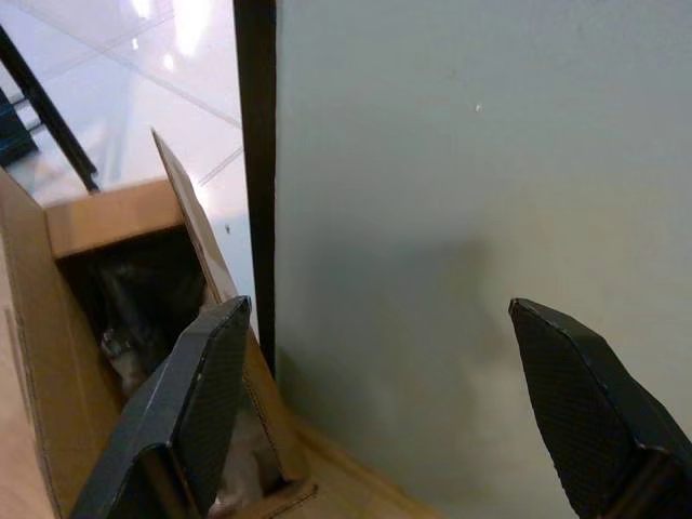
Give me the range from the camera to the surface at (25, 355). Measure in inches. It's about 13.5 in away.
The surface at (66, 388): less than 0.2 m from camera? Nope
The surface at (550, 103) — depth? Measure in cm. 14.6 cm from the camera.
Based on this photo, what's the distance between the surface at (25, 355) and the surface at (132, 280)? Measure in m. I get 0.182 m.
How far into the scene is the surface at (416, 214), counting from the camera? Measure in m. Roughly 0.216 m from the viewpoint.
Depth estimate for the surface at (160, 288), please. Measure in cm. The surface at (160, 288) sits about 54.0 cm away.
